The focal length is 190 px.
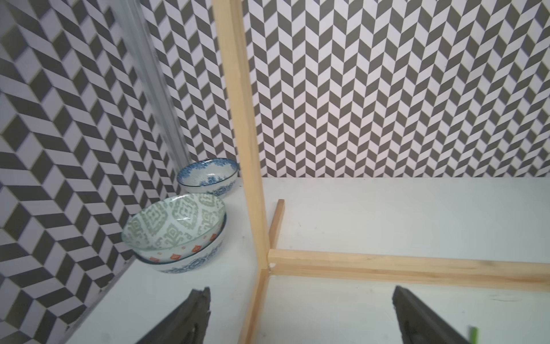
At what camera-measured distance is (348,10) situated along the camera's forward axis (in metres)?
0.341

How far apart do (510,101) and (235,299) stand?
610 millimetres

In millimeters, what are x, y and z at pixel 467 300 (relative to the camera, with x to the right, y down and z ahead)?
(210, 130, 228)

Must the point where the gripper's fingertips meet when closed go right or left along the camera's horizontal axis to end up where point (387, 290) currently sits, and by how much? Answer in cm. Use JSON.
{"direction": "right", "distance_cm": 12.1}

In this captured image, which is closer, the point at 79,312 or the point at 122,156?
the point at 79,312

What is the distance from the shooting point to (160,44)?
379mm

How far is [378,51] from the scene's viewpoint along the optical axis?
36.6 cm

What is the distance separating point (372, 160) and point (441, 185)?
5.90 inches

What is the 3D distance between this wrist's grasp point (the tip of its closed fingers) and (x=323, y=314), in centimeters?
16.1

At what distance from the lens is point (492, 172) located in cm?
45.8

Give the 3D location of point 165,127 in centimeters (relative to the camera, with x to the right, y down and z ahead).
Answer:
(-28.3, -12.0, 43.3)

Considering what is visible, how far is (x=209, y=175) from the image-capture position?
0.452 meters

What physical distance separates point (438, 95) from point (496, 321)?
0.369 meters

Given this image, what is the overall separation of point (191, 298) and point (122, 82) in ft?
1.418

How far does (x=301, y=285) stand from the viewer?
0.824 ft

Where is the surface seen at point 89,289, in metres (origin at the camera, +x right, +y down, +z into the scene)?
(-0.303, 0.148, 0.288)

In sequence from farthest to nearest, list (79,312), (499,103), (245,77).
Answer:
(499,103)
(79,312)
(245,77)

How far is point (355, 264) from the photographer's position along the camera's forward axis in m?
0.254

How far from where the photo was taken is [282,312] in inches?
8.85

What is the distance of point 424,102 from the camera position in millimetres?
401

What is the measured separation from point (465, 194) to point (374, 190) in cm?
17.8

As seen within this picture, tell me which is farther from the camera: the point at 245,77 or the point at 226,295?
the point at 226,295

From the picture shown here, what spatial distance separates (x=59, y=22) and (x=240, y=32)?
1.001ft

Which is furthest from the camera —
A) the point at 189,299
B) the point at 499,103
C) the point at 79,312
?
the point at 499,103

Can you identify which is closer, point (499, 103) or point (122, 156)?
point (122, 156)

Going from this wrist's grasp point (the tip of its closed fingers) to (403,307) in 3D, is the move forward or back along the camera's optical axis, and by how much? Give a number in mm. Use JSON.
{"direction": "back", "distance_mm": 19}

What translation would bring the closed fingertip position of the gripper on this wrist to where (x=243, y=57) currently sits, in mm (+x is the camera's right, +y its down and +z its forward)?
(-40, -150, 67)
